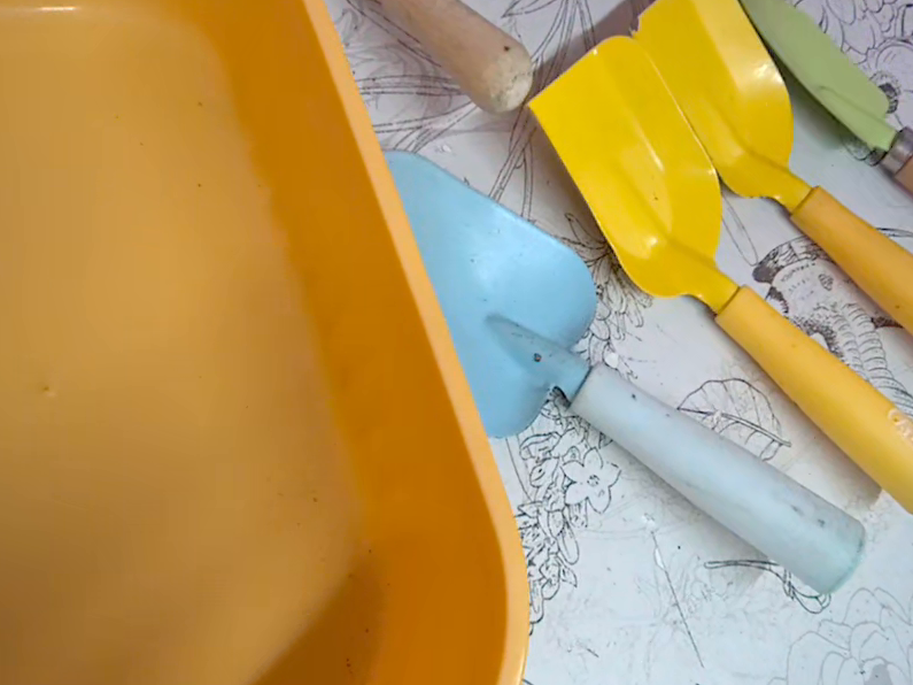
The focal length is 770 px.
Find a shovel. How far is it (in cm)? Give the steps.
Location: (620, 133)
Edge pixels: (567, 71), (887, 491)
Span in pixels = √((887 - 567)² + (491 - 71)²) = 528 px
True span ≈ 18.4 cm
Distance = focal length × true span / span in pixels = 770 × 18.4 / 528 = 26.8 cm
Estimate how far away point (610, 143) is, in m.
0.278
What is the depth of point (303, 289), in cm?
22.0
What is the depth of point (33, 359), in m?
0.195
